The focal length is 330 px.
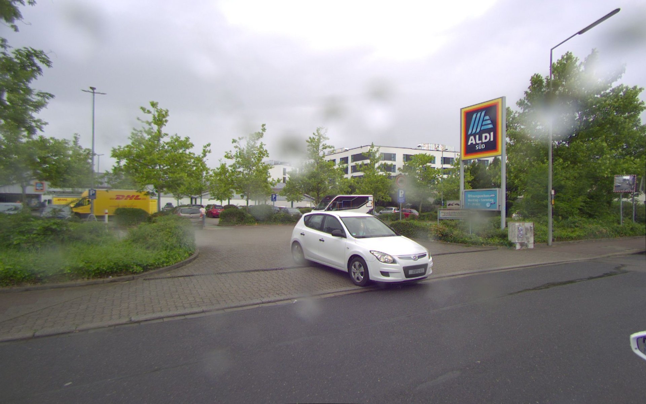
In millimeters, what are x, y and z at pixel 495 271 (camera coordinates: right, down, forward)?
(4255, 1615, 8302)

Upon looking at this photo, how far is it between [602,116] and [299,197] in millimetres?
54837

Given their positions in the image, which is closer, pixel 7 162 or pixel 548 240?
pixel 548 240

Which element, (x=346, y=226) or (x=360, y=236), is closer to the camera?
(x=360, y=236)

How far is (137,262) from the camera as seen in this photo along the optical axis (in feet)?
23.3

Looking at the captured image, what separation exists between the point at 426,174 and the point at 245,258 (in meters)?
37.9

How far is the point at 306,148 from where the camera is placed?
113ft

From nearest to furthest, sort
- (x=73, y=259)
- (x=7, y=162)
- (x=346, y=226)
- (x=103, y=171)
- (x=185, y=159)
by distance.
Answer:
1. (x=73, y=259)
2. (x=346, y=226)
3. (x=7, y=162)
4. (x=103, y=171)
5. (x=185, y=159)

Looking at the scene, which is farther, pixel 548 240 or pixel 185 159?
pixel 185 159

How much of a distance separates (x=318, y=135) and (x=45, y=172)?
21.8 meters

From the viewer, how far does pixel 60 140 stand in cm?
2049

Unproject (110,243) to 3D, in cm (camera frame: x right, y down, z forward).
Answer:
(-534, 93, 823)

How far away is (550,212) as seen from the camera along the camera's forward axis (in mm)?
17967

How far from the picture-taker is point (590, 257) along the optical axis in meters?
10.9

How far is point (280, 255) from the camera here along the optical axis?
10.0 metres

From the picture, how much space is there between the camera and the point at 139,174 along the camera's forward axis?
22.5 meters

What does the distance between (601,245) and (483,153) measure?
234 inches

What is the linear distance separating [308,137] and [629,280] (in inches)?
1102

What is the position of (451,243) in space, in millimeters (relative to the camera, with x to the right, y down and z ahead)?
(4976, 1500, 13137)

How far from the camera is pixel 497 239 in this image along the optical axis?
43.6ft

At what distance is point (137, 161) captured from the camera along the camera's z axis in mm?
25441

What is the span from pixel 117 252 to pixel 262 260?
137 inches

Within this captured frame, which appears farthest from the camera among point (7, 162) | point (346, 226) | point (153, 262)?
point (7, 162)
